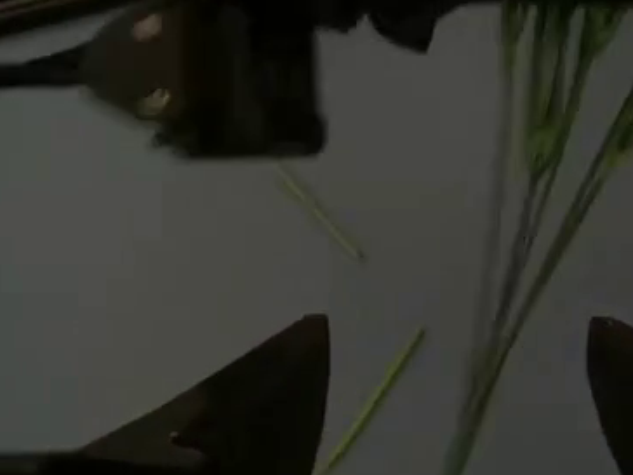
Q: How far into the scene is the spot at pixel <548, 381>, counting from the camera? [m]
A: About 0.299 metres from the camera.
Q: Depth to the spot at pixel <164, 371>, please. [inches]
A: The depth is 15.6 inches.
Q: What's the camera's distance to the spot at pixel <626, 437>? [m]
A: That's 0.084 metres.
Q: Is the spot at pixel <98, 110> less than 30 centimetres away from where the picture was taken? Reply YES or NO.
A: NO
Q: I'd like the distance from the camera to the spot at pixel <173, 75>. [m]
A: Roughly 0.160 metres.
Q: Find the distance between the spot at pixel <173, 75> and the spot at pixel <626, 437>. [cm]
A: About 13.9 centimetres, straight-line.
